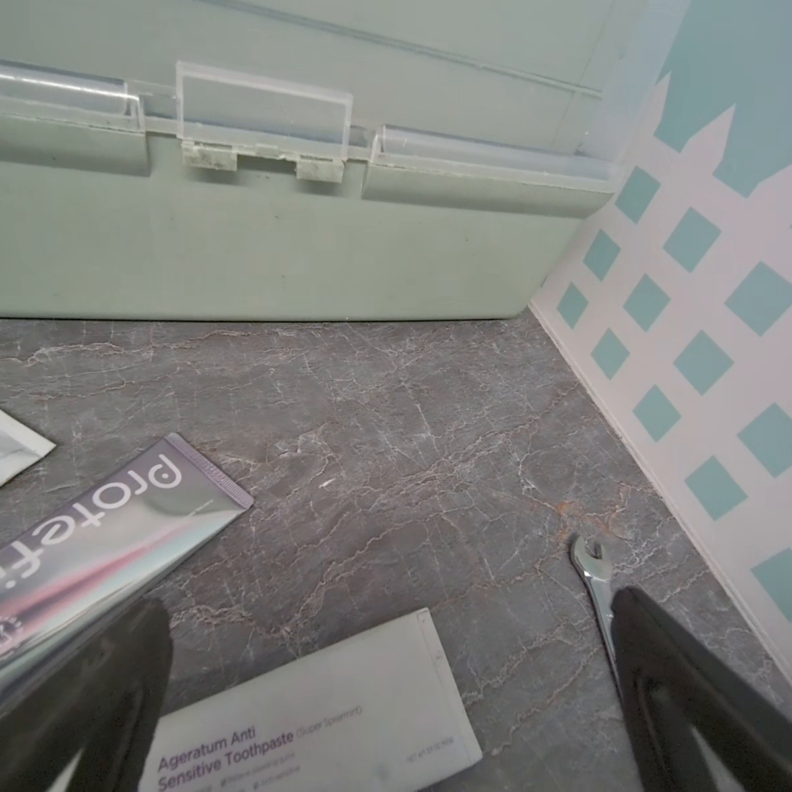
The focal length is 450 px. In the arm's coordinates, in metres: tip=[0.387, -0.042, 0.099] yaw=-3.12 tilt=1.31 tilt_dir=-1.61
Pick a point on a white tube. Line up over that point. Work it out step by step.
White tube: pixel (310, 712)
Spot straight below the gripper: (340, 732)
Error right in the image ≈ -0.010 m
Error up in the image ≈ 0.004 m
Image right, in the arm's axes = (cos(yaw), sin(yaw)) = (cos(-3.12), sin(-3.12)) = (-1.000, -0.022)
Image up, in the arm's axes = (-sin(yaw), cos(yaw)) = (0.022, -1.000)
Move = error right · image right + error up · image up = -0.010 · (-1.000, -0.022) + 0.004 · (0.022, -1.000) = (0.010, -0.004) m
New position = tip + move = (0.387, -0.042) + (0.010, -0.004) = (0.397, -0.046) m
Length of the move = √(0.010² + (-0.004)²) = 0.011 m
Lined up to begin with (within 0.02 m)? 0.011 < 0.02, so yes
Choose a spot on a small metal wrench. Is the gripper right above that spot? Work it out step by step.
Small metal wrench: pixel (587, 556)
Spot straight below the gripper: (340, 732)
Error right in the image ≈ 0.127 m
Error up in the image ≈ 0.082 m
Image right, in the arm's axes = (cos(yaw), sin(yaw)) = (cos(-3.12), sin(-3.12)) = (-1.000, -0.022)
Image up, in the arm's axes = (-sin(yaw), cos(yaw)) = (0.022, -1.000)
Move = error right · image right + error up · image up = 0.127 · (-1.000, -0.022) + 0.082 · (0.022, -1.000) = (-0.125, -0.085) m
New position = tip + move = (0.387, -0.042) + (-0.125, -0.085) = (0.262, -0.127) m
Length of the move = √((-0.125)² + (-0.085)²) = 0.151 m
Lined up (within 0.02 m)? 0.151 ≥ 0.02, so no
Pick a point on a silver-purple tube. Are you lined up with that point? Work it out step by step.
Silver-purple tube: pixel (91, 548)
Spot straight below the gripper: (340, 732)
Error right in the image ≈ -0.095 m
Error up in the image ≈ 0.046 m
Image right, in the arm's axes = (cos(yaw), sin(yaw)) = (cos(-3.12), sin(-3.12)) = (-1.000, -0.022)
Image up, in the arm's axes = (-sin(yaw), cos(yaw)) = (0.022, -1.000)
Move = error right · image right + error up · image up = -0.095 · (-1.000, -0.022) + 0.046 · (0.022, -1.000) = (0.096, -0.044) m
New position = tip + move = (0.387, -0.042) + (0.096, -0.044) = (0.483, -0.086) m
Length of the move = √(0.096² + (-0.044)²) = 0.106 m
Lined up (within 0.02 m)? 0.106 ≥ 0.02, so no
